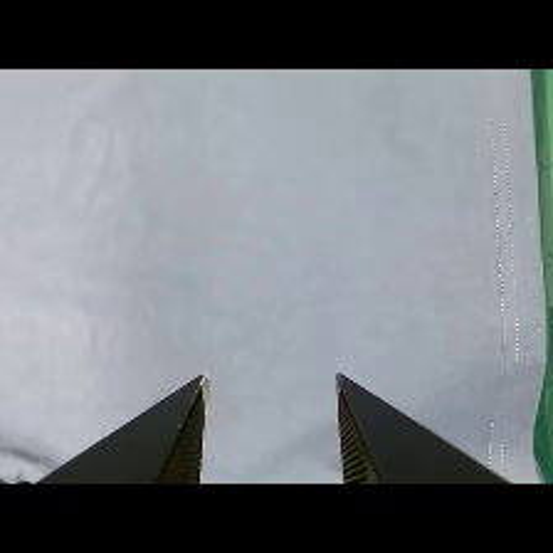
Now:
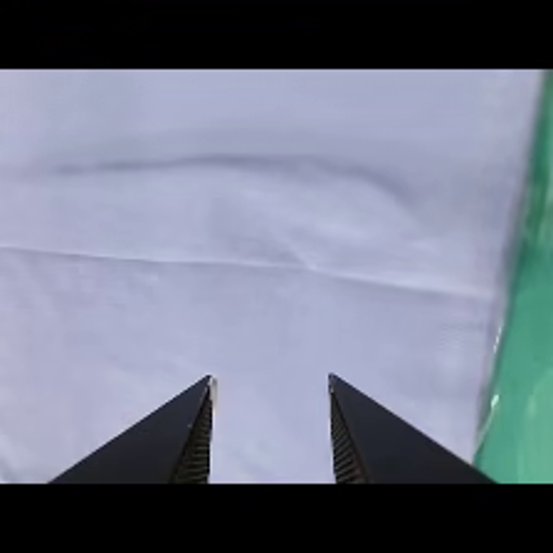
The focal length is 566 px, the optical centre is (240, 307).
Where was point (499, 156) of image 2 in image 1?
out of view
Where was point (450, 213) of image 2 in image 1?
out of view
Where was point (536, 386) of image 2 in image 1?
out of view
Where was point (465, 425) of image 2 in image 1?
out of view
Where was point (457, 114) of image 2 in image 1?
out of view
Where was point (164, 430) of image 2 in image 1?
on the gripper
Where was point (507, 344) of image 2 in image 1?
out of view
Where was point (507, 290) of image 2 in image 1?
out of view
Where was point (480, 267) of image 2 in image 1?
out of view
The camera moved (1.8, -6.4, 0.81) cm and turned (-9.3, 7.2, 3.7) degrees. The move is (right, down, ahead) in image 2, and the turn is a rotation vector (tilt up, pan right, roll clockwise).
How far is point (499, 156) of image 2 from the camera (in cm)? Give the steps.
Match in image 1: out of view, so can't triangulate
Depth by eye ≈ 23.9 cm
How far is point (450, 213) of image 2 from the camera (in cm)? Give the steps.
Match in image 1: out of view, so can't triangulate
Depth by eye ≈ 25.3 cm
